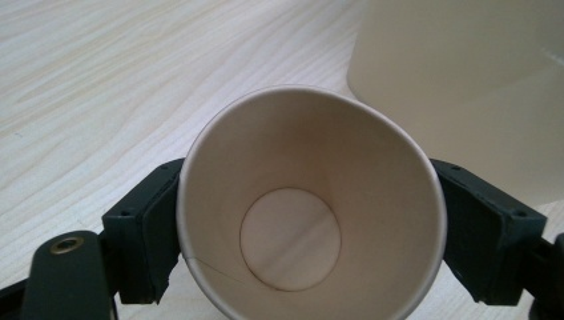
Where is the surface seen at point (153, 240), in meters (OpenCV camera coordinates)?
(-0.031, 0.019, 0.069)

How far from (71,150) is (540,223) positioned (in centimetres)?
22.3

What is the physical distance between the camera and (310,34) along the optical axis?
227mm

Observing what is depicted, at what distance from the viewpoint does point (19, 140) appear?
0.18m

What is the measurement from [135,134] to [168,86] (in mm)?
42

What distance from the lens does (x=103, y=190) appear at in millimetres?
169

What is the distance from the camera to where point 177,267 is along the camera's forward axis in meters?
0.15

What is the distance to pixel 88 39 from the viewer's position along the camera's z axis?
219 mm

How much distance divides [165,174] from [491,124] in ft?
0.46

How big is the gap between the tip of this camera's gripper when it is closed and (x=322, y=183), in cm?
2.5

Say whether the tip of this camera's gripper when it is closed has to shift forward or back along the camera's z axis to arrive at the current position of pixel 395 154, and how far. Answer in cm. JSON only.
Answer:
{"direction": "back", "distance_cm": 2.6}

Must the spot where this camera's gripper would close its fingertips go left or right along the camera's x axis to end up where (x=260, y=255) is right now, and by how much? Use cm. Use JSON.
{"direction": "left", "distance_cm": 2.0}

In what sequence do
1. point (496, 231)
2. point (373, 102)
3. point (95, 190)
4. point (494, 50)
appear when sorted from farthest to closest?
1. point (373, 102)
2. point (95, 190)
3. point (494, 50)
4. point (496, 231)

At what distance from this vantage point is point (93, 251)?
0.06 metres

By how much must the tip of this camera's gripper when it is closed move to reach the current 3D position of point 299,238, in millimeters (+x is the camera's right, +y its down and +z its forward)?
(-1, 31, 30)

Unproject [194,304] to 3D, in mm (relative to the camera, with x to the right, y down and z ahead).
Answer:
(-44, 73, 146)

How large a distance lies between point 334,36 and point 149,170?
0.17 m

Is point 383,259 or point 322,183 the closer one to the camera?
point 383,259

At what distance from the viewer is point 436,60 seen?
0.14 meters

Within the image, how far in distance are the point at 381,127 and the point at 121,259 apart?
0.254 feet

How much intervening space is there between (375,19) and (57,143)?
204mm

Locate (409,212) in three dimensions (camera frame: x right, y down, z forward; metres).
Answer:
(0.038, 0.016, 0.087)

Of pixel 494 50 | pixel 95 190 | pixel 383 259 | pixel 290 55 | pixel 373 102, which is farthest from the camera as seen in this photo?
pixel 290 55

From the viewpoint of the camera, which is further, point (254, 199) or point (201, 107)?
point (201, 107)

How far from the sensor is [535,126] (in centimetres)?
11.6

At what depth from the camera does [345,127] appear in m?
0.09

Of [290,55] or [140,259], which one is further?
[290,55]
